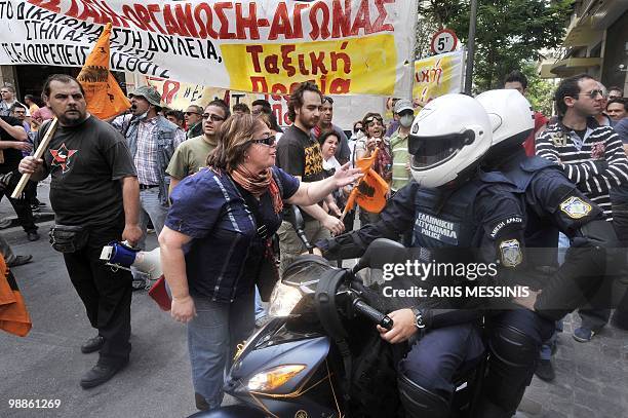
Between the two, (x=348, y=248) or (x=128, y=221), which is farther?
(x=128, y=221)

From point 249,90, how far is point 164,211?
1.70 meters

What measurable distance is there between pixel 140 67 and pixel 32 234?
13.4 ft

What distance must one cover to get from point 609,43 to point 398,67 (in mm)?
18818

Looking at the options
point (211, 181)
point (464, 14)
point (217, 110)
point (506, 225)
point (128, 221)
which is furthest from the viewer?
point (464, 14)

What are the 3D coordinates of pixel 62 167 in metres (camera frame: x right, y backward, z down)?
(-1.76, -3.09, -0.29)

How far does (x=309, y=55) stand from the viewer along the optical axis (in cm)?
395

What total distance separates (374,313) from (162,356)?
261 cm

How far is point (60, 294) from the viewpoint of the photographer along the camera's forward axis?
182 inches

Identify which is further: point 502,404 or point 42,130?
point 42,130

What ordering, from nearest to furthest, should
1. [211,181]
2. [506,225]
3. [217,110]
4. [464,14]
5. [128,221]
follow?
1. [506,225]
2. [211,181]
3. [128,221]
4. [217,110]
5. [464,14]

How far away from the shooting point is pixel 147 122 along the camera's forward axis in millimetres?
4895

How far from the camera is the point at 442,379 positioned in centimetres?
162

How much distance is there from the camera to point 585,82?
3172mm

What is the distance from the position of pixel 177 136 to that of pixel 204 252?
337cm

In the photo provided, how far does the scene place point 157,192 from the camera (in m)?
4.85

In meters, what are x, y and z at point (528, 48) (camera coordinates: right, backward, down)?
(7.36, -15.10, -5.48)

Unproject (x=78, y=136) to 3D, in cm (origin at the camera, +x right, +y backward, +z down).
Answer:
(-164, -307, -51)

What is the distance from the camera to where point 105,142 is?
3084 millimetres

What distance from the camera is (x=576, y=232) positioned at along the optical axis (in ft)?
6.13

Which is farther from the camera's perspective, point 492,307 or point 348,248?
point 348,248

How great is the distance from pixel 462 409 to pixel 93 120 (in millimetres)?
2948

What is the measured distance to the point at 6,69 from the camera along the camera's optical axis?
14.3m
